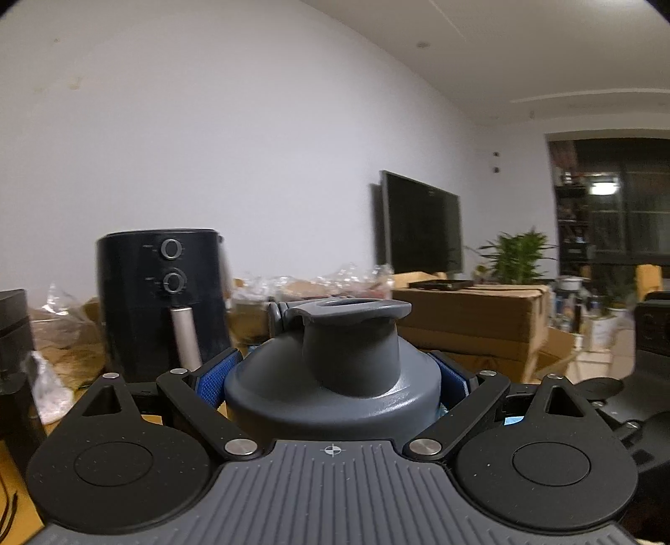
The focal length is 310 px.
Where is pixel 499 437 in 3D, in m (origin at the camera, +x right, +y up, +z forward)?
(0.040, -0.037, 0.060)

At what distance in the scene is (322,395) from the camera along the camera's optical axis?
0.09 meters

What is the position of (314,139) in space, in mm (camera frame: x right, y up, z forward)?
(-80, 640, 1295)

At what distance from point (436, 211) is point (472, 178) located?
107.4 centimetres

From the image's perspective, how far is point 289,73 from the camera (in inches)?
46.19

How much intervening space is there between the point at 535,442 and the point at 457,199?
2.44 meters

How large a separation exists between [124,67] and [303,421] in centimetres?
119.2

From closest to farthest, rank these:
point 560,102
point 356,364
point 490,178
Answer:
1. point 356,364
2. point 560,102
3. point 490,178

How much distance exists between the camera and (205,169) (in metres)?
0.96

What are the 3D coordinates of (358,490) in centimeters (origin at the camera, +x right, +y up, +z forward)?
(0.5, -3.9, 5.0)

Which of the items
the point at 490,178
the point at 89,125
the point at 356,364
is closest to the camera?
the point at 356,364

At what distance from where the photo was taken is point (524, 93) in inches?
81.25

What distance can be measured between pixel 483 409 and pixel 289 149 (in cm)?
128.7

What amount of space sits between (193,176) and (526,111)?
3208 millimetres

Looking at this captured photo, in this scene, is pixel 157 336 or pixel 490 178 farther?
pixel 490 178

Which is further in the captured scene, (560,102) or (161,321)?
(560,102)

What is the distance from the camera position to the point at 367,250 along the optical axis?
5.152 ft

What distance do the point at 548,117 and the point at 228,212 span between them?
3.41 m

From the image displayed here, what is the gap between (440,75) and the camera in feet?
6.52

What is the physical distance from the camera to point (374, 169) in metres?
1.60

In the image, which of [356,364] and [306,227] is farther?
[306,227]

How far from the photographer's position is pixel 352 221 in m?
1.49

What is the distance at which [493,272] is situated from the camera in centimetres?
212.3
